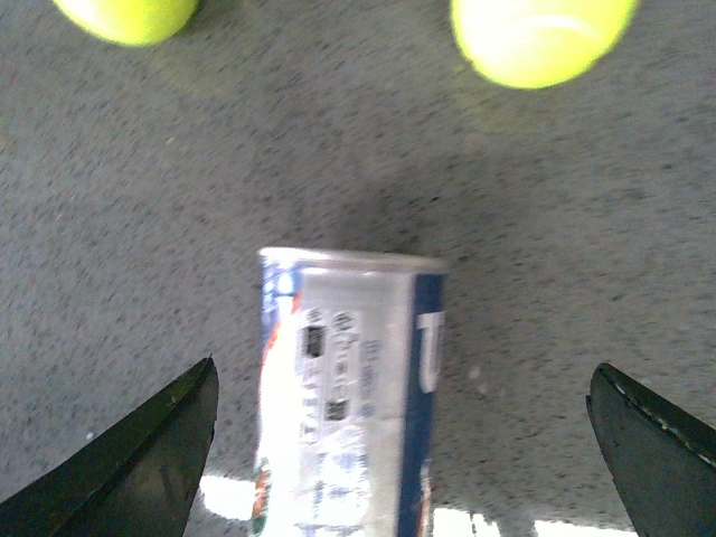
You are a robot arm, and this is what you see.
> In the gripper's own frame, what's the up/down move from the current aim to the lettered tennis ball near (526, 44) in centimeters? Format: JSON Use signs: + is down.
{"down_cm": -6.2}
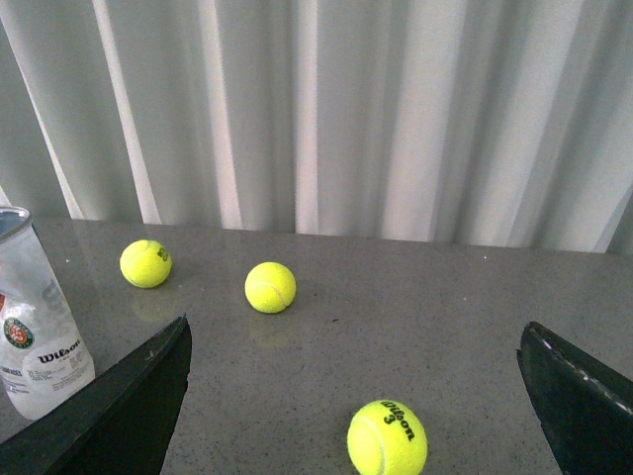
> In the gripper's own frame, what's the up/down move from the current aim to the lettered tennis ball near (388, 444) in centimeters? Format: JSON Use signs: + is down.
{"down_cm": 21.8}
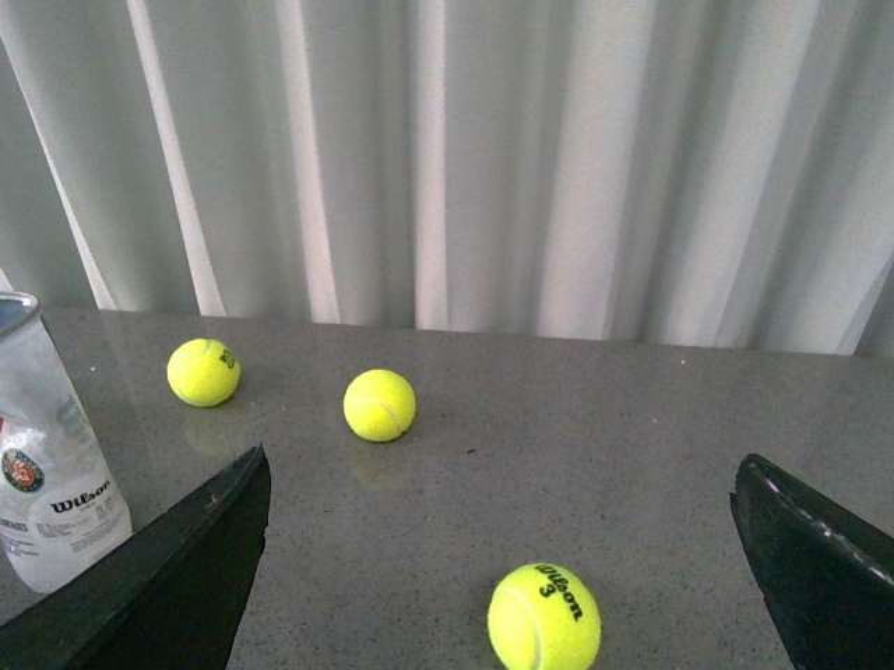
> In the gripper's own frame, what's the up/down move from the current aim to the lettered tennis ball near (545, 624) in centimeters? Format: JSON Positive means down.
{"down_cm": 21.7}
